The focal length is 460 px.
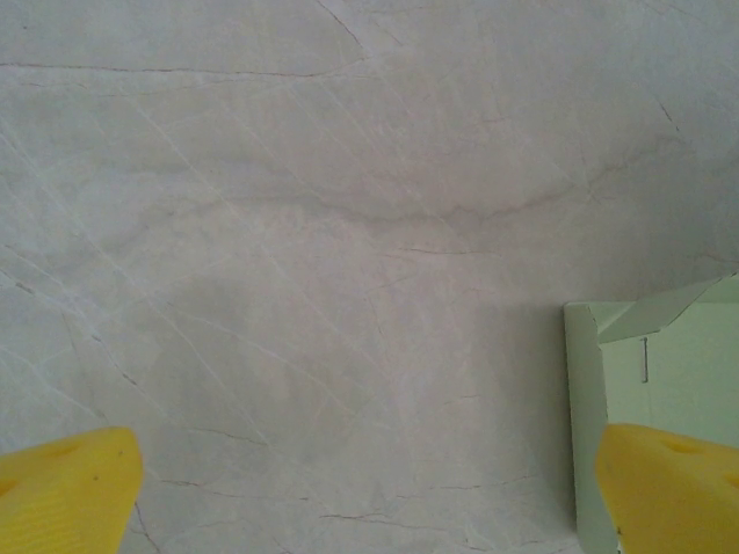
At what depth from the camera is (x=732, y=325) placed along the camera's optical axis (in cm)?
22.8

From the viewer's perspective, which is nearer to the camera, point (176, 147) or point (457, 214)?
point (176, 147)

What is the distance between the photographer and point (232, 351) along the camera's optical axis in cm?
14.7

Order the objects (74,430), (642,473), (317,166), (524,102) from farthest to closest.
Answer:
(524,102), (317,166), (74,430), (642,473)

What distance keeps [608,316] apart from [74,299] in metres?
0.203

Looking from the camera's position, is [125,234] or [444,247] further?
[444,247]

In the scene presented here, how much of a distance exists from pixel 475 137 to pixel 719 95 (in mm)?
159

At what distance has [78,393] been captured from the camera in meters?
0.131

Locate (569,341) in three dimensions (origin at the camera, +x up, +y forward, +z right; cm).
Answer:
(-2.7, 19.2, 8.4)

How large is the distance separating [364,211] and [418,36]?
2.99 inches

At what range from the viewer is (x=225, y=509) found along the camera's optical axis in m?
0.143

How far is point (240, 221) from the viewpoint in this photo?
0.151 m

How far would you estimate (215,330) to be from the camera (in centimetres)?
14.6

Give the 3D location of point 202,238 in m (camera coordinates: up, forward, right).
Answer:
(0.013, 0.146, -0.054)

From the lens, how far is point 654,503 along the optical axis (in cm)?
7.7

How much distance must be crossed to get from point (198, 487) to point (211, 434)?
1.7 centimetres

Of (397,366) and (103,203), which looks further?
(397,366)

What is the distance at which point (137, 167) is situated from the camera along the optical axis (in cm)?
14.1

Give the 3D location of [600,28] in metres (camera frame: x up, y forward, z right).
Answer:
(0.118, 0.215, 0.109)

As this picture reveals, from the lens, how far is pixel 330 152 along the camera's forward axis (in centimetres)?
16.4

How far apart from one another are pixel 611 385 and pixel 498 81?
0.456ft

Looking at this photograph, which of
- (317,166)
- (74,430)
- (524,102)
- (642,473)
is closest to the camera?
(642,473)

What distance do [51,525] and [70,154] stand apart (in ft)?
0.357
